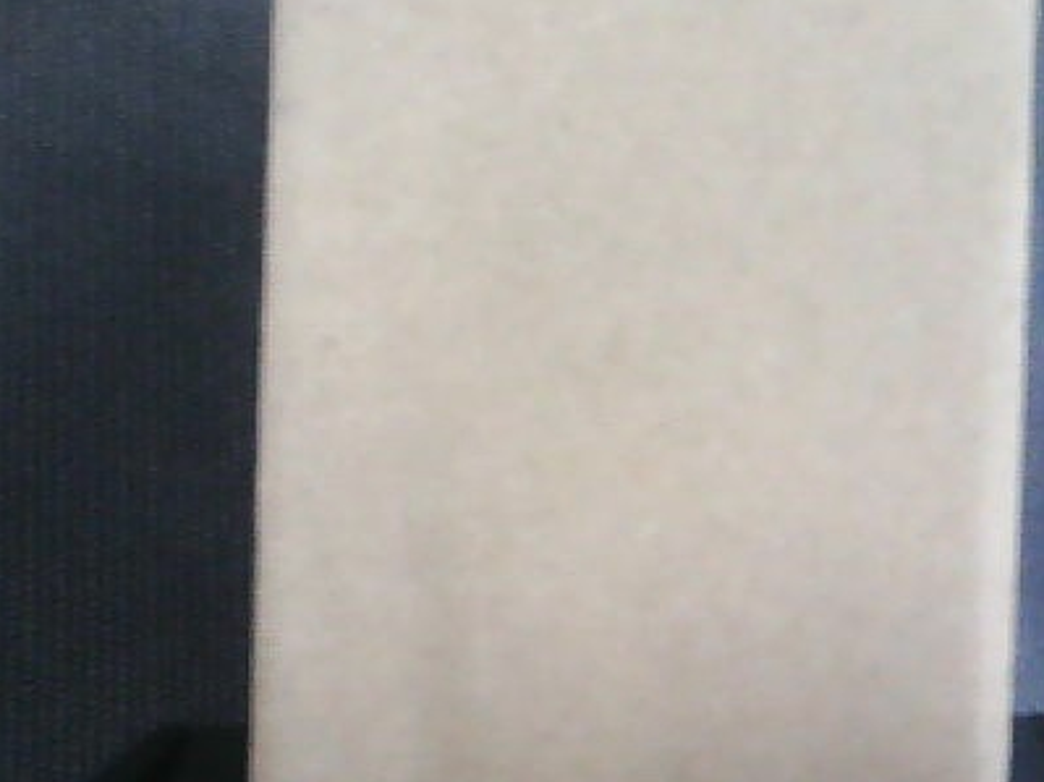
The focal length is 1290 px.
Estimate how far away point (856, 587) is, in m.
0.070
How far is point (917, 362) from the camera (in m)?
0.071
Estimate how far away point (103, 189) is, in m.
0.216
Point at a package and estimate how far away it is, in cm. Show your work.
Pixel: (631, 466)
Endpoints: (257, 479), (1018, 501)
Span in pixels = √((1018 − 257)² + (501 − 479)²) = 761 px
True span ≈ 4.3 cm
Distance = focal length × true span / span in pixels = 1290 × 4.3 / 761 = 7.3 cm
